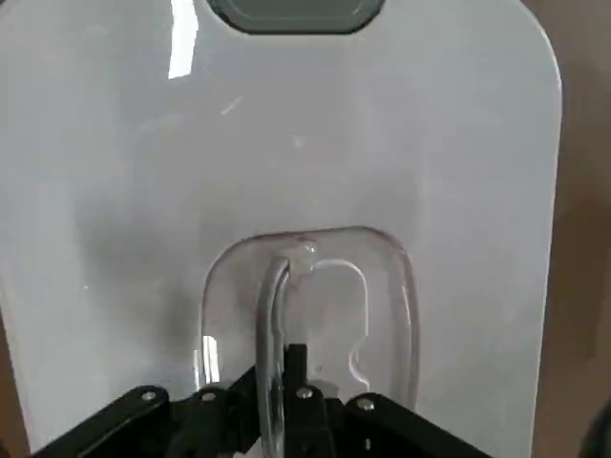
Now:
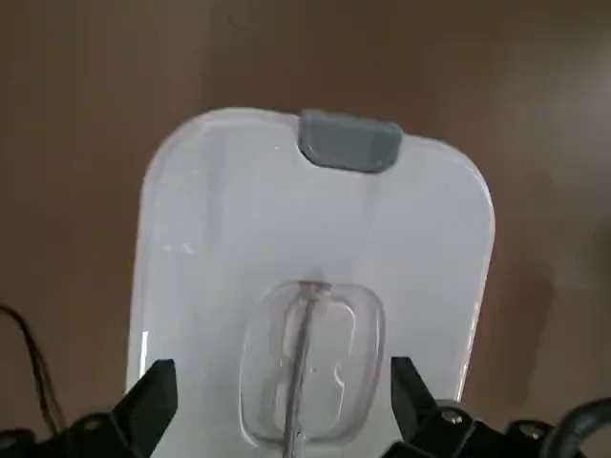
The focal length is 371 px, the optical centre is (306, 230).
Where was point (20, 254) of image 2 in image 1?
out of view
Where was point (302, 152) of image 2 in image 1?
[220, 15]
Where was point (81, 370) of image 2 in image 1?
hidden
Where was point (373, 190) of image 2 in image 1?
[355, 64]
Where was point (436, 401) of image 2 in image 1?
on the gripper
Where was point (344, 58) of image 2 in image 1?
out of view
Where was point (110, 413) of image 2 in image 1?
on the gripper
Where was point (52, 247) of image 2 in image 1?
out of view
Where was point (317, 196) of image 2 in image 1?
[262, 88]
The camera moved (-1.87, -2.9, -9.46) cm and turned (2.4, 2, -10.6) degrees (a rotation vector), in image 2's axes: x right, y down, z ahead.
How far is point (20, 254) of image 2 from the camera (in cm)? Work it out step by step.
Match in image 1: out of view, so can't triangulate
Depth by eye ≈ 34.0 cm
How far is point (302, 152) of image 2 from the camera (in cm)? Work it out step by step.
Match in image 1: (220, 15)
Lens distortion: small
Corrected for the turn = (220, 15) rotated by (-2.4, -2, 10.6) degrees = (248, 21)
Parallax in y = 21 − 152 = -131 px
Pixels from centre = 21 − 230 = -209 px
Depth = (focal length × move down − pixels from centre × move ahead) ÷ parallax = (371 × (-2.9) − (-209) × (-9.46)) ÷ (-131) = (-1075.9 − 1977.14) ÷ (-131) = -3053.04 ÷ (-131) = 23.3 cm
